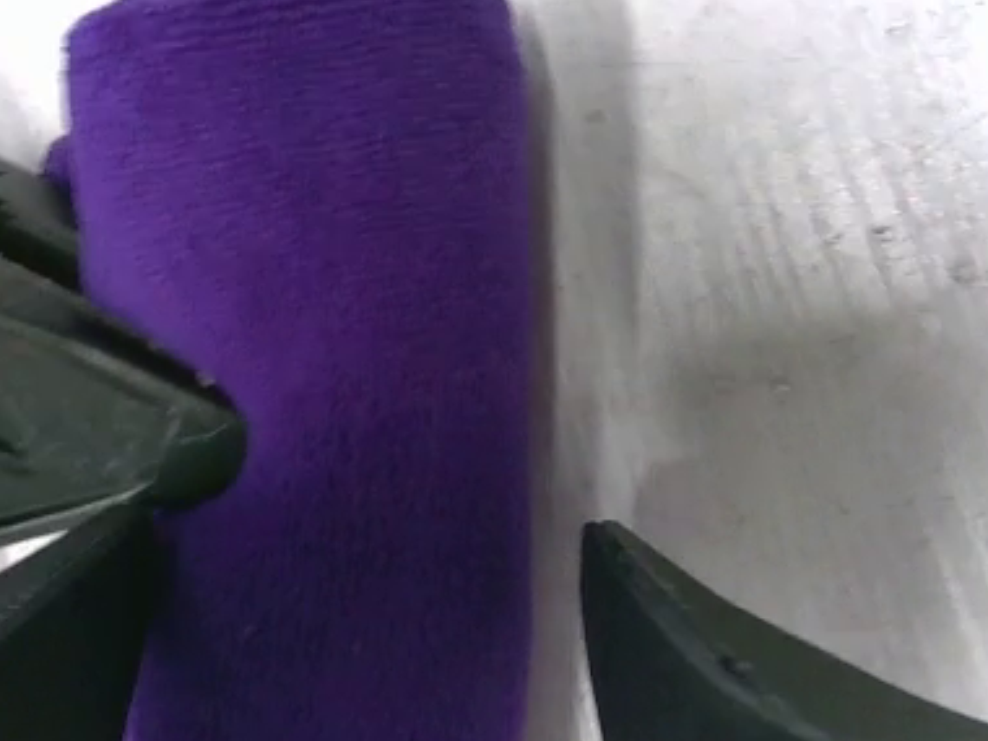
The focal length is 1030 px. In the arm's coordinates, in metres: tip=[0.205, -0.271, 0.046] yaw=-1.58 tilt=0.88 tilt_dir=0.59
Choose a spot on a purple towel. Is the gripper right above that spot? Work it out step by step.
Purple towel: pixel (289, 157)
Spot straight below the gripper: (363, 540)
Error right in the picture ≈ -0.003 m
Error up in the picture ≈ 0.054 m
Picture right, in the arm's axes = (cos(yaw), sin(yaw)) = (cos(-1.58), sin(-1.58)) = (-0.009, -1.000)
Picture up, in the arm's axes = (-sin(yaw), cos(yaw)) = (1.000, -0.009)
Move = error right × picture right + error up × picture up = -0.003 × (-0.009, -1.000) + 0.054 × (1.000, -0.009) = (0.054, 0.003) m
Goal = tip + move = (0.205, -0.271) + (0.054, 0.003) = (0.259, -0.268) m
Length of the move = √(0.054² + 0.003²) = 0.054 m
Lined up (within 0.02 m)? 0.054 ≥ 0.02, so no
